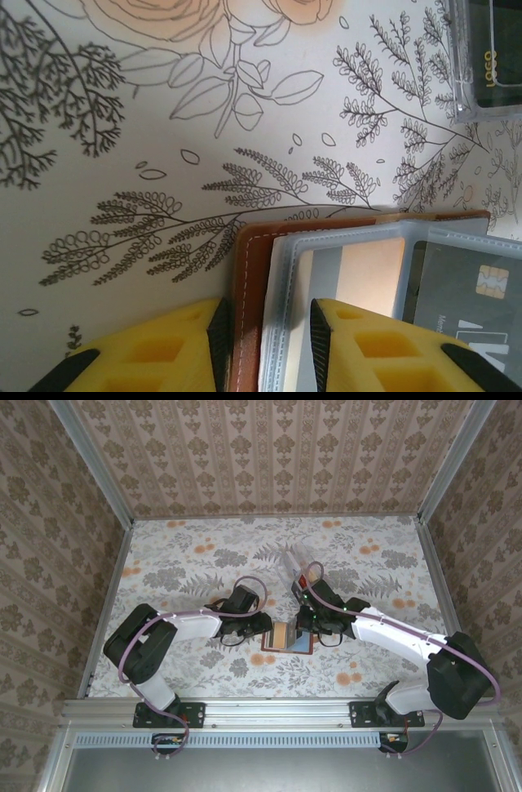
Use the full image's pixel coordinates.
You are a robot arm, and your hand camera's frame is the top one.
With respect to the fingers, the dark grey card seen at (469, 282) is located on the right.
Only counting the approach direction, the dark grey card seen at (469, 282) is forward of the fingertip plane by 2.4 cm.
